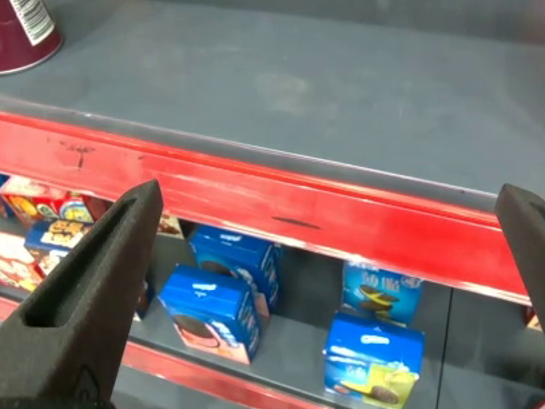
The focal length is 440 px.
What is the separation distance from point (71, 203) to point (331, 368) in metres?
0.457

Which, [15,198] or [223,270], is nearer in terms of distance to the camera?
[223,270]

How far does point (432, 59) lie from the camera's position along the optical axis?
0.901 ft

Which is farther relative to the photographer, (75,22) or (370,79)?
(75,22)

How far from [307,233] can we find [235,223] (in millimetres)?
43

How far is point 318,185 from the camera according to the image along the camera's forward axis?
0.721ft

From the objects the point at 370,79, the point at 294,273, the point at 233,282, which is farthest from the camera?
the point at 294,273

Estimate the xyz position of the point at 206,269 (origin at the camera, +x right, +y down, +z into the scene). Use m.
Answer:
(-0.084, 0.084, 0.568)

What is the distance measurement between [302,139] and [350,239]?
6.0 cm

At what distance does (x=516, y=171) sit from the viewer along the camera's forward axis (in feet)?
0.682

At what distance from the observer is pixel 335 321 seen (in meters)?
0.469

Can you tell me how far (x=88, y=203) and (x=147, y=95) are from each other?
45.1cm

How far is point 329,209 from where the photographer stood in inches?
8.82

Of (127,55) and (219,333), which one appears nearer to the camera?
(127,55)

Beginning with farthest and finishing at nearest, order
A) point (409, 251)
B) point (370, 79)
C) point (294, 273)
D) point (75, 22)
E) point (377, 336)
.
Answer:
point (294, 273) → point (377, 336) → point (75, 22) → point (370, 79) → point (409, 251)

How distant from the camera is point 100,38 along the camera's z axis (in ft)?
1.080

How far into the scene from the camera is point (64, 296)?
0.086 meters

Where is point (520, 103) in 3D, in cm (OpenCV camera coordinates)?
(14.1, -5.7, 23.9)

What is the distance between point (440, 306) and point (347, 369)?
20.9 centimetres

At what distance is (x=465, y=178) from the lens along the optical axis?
208 mm

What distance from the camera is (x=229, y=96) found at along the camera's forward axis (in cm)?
26.8

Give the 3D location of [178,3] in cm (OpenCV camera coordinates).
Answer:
(-7.5, -16.1, 35.5)

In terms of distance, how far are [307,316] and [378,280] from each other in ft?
0.445
